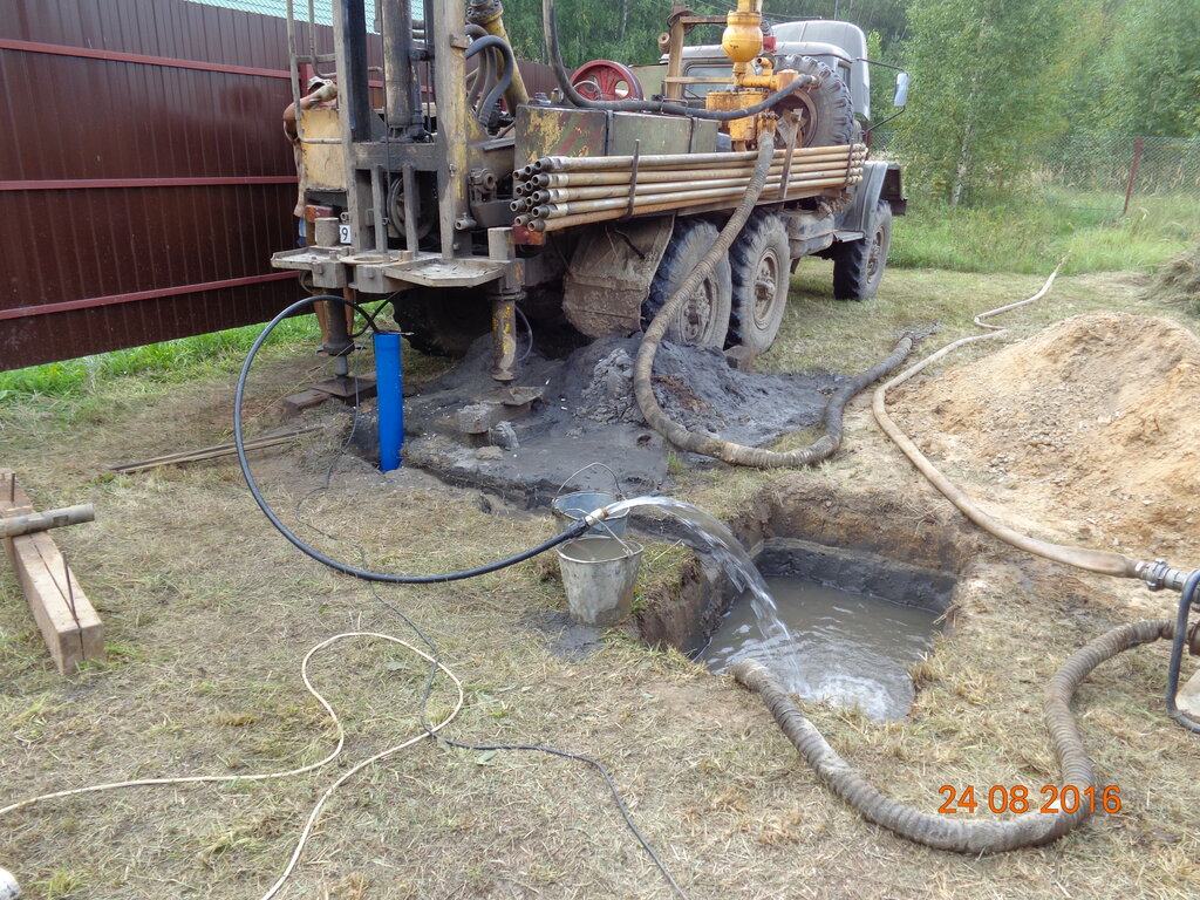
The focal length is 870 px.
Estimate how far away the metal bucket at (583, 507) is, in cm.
403.9
